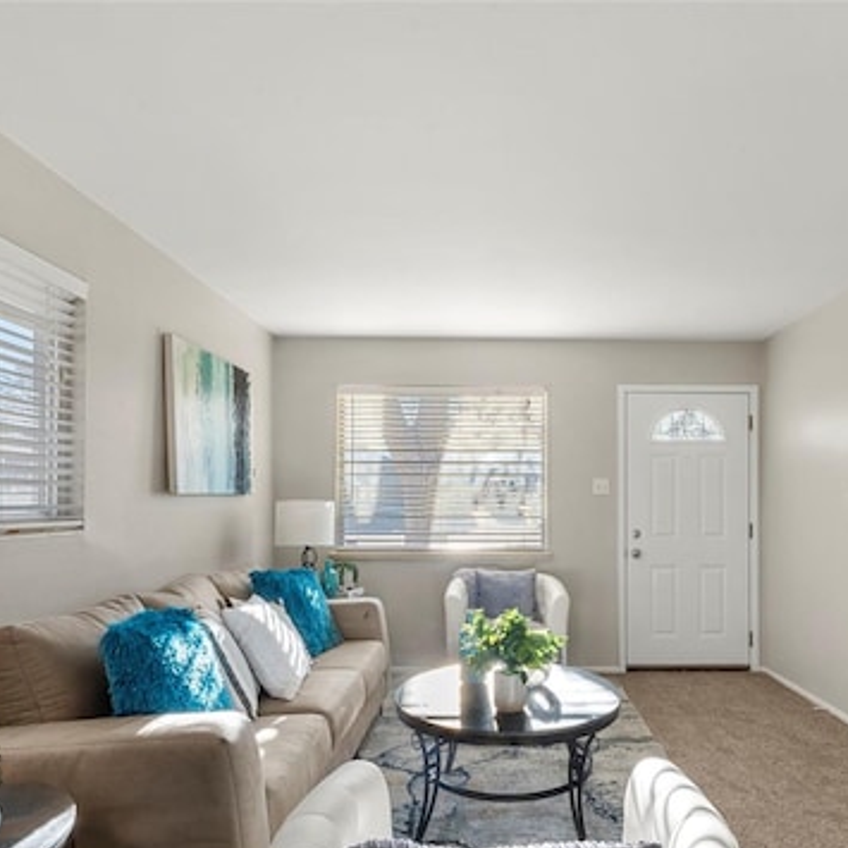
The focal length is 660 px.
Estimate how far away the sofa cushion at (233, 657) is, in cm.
239.1
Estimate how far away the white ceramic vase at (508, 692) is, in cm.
225.4
